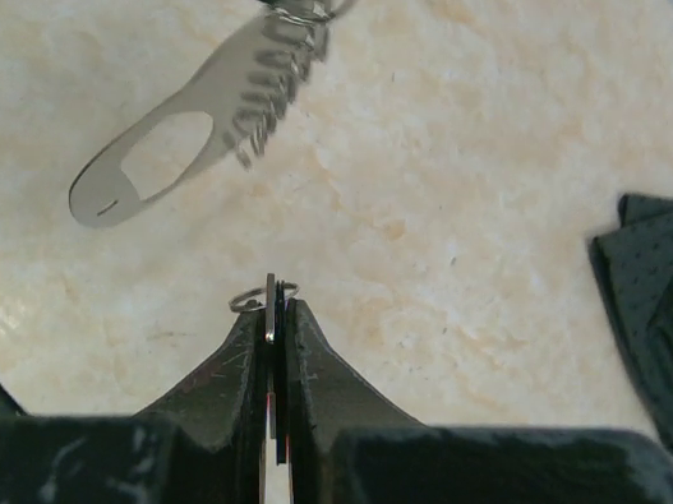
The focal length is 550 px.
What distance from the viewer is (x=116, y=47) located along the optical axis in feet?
1.21

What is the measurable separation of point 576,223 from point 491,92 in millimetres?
142

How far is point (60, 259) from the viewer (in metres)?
0.34

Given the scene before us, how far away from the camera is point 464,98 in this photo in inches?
18.90

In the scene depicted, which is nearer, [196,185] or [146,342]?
[146,342]

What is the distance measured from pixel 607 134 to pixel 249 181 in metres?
0.36

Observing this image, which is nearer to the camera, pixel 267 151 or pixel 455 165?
pixel 267 151

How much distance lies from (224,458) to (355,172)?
39.8 centimetres

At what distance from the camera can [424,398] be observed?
434 mm

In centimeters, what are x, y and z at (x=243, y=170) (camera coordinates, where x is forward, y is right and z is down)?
(39.6, -6.8, -5.9)

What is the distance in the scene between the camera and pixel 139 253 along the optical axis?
14.23 inches

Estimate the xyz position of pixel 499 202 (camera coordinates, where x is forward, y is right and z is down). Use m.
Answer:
(0.483, 0.139, -0.043)

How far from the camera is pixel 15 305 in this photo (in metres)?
0.33

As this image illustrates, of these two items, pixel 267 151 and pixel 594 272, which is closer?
pixel 267 151

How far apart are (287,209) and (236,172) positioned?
0.05 metres

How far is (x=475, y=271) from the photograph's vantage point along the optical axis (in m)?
0.47

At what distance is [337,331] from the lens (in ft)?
1.35

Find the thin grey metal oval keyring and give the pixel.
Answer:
[138, 170]
